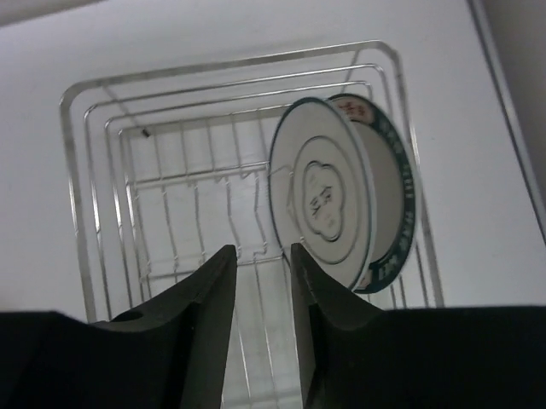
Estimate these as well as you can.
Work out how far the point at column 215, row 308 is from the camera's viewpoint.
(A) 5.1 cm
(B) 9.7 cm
(B)

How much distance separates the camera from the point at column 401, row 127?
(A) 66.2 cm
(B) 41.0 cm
(B)

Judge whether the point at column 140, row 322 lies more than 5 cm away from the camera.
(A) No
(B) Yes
(B)

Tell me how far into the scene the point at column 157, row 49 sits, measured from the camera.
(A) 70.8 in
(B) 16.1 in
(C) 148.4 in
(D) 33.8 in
(B)

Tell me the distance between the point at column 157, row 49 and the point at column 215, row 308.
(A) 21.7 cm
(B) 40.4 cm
(B)

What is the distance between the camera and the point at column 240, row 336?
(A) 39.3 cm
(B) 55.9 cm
(A)

